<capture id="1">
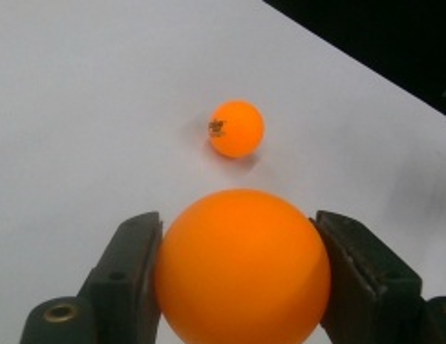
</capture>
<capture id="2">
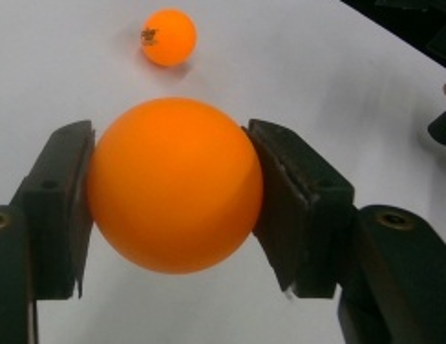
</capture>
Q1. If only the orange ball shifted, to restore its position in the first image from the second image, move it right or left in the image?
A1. right

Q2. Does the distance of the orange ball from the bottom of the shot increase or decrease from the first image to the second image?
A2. increase

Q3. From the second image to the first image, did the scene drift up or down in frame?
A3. down

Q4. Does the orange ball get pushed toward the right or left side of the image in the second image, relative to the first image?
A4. left

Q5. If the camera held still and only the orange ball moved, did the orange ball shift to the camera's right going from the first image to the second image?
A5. no

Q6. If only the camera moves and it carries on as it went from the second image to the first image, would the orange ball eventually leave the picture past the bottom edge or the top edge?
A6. the bottom edge

